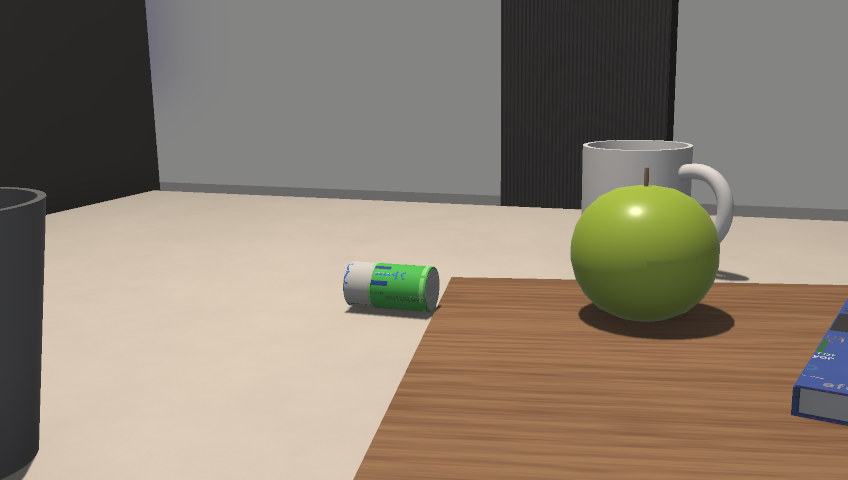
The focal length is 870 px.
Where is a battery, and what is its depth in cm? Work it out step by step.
Location: (391, 286)
Opposite edges: (343, 283), (438, 289)
Apparent span = sqrt((438 - 343)^2 + (289 - 283)^2) = 95 px
Physical span: about 5.4 cm
Distance = focal length * physical span / apparent span = 870 * 5.4 / 95 = 49.5 cm
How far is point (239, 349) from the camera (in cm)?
44.1
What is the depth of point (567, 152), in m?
1.91
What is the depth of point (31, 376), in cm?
31.4
